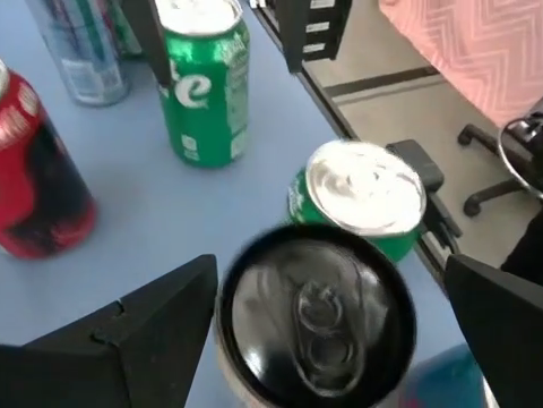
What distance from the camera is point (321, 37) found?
2.216 feet

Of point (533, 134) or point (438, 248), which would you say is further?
point (533, 134)

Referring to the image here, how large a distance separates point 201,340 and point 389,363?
5.2 centimetres

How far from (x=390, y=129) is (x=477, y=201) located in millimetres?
449

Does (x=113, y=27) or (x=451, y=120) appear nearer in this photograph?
(x=113, y=27)

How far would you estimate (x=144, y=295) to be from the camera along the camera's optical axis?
0.080 meters

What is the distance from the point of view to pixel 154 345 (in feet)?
0.234

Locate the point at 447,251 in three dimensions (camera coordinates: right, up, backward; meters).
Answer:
(0.138, -0.037, -0.277)

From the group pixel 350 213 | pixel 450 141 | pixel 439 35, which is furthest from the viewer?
pixel 439 35

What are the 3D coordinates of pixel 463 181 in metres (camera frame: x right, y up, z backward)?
(0.736, 0.085, -1.350)

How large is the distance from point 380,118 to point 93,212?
4.641 ft

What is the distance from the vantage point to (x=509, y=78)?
4.582ft

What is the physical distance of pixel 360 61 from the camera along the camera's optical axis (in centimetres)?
173.6

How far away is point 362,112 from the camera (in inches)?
59.82

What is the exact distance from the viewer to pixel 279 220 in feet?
0.994

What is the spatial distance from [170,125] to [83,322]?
239 millimetres

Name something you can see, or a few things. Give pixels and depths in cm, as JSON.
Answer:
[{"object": "green can", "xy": [363, 204], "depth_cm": 17.2}, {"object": "black-topped can", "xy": [316, 320], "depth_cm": 10.2}, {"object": "red can", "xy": [1, 159], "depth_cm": 18.7}]

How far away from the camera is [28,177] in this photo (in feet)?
0.674
